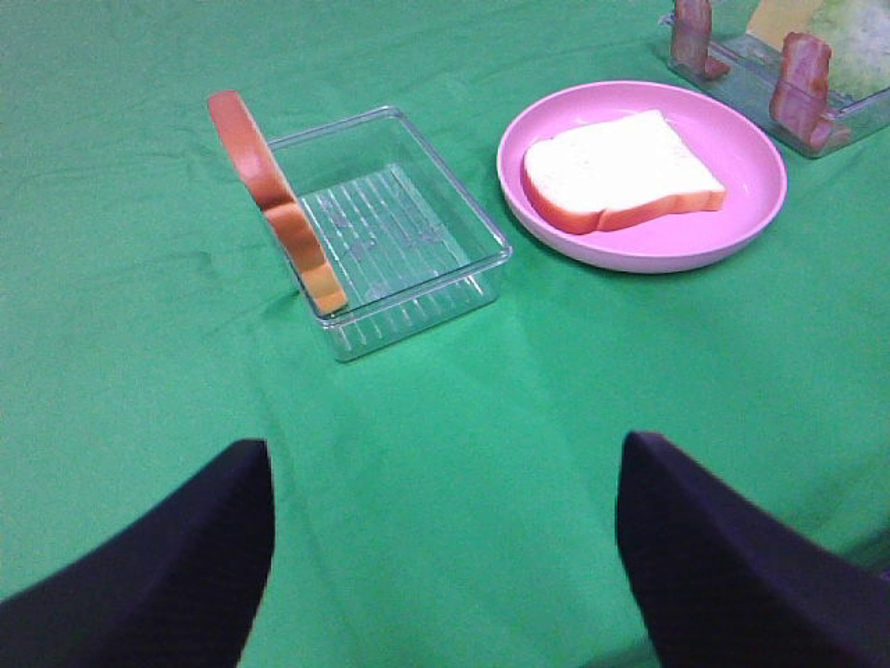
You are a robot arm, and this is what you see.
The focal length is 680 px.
Which half of the frame is the worse place to drop a tool that must not touch the lettuce, left or right?
Right.
Suppose a robot must pull the lettuce, not push it, so it lines up with the image centre. Which side of the lettuce should the gripper hold, right or left?
Left.
Say the plate located at 677,242 is blown leftward. Does it drift toward the edge or the middle of the image?
The middle.
